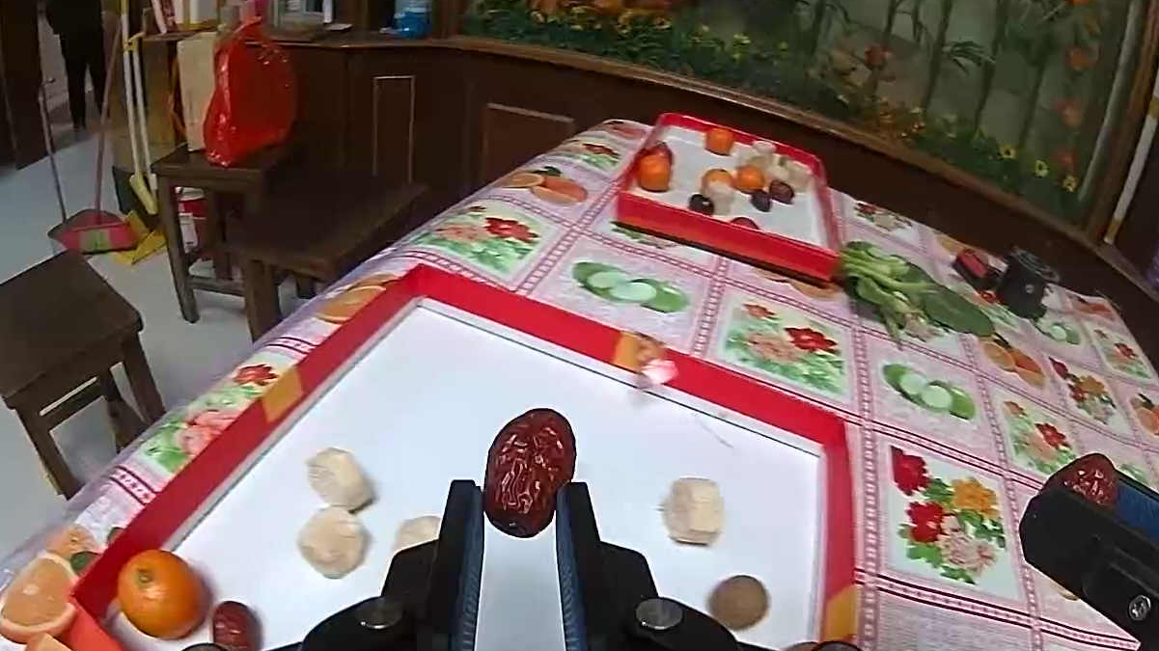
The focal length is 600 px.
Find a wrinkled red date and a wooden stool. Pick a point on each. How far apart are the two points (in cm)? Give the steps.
Wrinkled red date: pixel (528, 469), depth ≈ 11.8 cm
Wooden stool: pixel (52, 328), depth ≈ 61.3 cm
Difference in the image plane ≈ 62.1 cm
Depth difference = 61.3 - 11.8 = 49.5 cm
Straight-line distance = √(difference in the image plane² + depth difference²) = √(62.1² + 49.5²) = 79.4 cm
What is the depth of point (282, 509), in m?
0.199
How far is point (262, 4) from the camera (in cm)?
126.1
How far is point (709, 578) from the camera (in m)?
0.200
